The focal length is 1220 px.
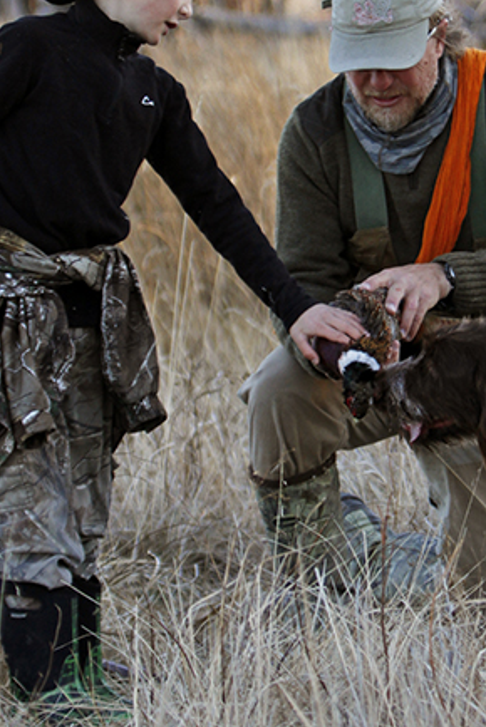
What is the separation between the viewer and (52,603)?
3.16 m

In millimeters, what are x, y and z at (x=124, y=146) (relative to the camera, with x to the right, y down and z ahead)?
(-310, -568, 3171)

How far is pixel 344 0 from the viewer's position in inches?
133

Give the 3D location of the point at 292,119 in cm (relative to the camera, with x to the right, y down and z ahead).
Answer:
(15, -75, 372)

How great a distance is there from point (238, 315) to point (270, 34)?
5.99m

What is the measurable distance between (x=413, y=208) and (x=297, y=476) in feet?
2.92

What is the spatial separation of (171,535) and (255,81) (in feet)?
11.2

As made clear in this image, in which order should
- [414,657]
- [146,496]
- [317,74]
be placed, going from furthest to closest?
[317,74], [146,496], [414,657]

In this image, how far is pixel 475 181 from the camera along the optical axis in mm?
3547

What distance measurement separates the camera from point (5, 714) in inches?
124

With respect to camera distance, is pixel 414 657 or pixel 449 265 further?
pixel 449 265

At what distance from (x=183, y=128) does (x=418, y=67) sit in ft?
2.27

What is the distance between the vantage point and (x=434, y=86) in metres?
3.50

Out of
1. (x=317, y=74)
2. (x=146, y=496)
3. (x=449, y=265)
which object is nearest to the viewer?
(x=449, y=265)

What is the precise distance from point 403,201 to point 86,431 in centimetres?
117

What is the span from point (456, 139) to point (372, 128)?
258 mm

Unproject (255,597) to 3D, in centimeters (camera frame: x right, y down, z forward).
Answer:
(4, 64, 342)

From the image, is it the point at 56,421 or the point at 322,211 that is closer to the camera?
the point at 56,421

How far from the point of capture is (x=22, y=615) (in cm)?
315

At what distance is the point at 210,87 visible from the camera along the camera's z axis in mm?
6714

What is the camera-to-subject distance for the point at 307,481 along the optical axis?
377cm

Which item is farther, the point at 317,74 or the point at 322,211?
the point at 317,74

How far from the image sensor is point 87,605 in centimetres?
334
